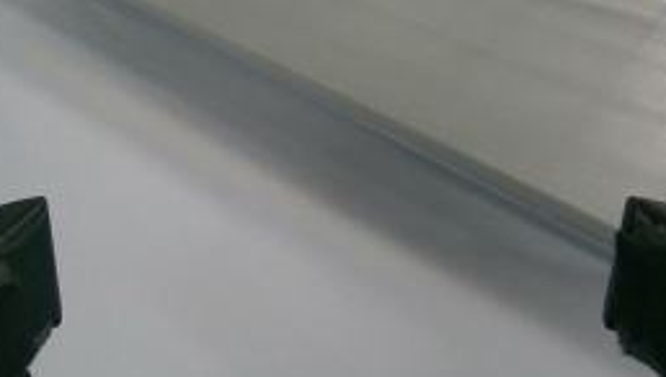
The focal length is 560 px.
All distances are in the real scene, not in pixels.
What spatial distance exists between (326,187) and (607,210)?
0.111m

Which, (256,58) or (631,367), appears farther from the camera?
(256,58)

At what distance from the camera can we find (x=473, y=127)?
0.252 m

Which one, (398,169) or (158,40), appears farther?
(158,40)

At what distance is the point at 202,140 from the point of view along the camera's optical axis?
271 mm

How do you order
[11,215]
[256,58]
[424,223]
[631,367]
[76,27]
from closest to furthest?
[11,215]
[631,367]
[424,223]
[256,58]
[76,27]

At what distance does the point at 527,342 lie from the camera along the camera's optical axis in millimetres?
209

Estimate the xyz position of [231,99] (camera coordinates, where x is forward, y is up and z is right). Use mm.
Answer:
(288, 46, -53)

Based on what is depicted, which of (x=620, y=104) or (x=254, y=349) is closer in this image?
(x=254, y=349)

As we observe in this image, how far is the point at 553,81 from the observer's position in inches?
10.62

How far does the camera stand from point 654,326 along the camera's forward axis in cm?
8.3

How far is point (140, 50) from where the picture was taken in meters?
0.314

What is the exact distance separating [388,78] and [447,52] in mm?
36

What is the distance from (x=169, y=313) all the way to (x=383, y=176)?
0.358 ft

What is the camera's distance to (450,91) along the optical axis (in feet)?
0.876

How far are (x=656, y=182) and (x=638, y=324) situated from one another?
0.170m

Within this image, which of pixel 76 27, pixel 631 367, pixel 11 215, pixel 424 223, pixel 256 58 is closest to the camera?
pixel 11 215

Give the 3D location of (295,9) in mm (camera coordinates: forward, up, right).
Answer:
(311, 100, -21)

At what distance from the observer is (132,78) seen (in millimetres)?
299

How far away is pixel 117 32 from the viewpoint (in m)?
0.325

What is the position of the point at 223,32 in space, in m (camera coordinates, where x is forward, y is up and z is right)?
(0.300, 0.085, -0.060)

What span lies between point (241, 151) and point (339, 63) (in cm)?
6.6

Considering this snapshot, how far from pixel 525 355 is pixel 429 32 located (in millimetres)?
166
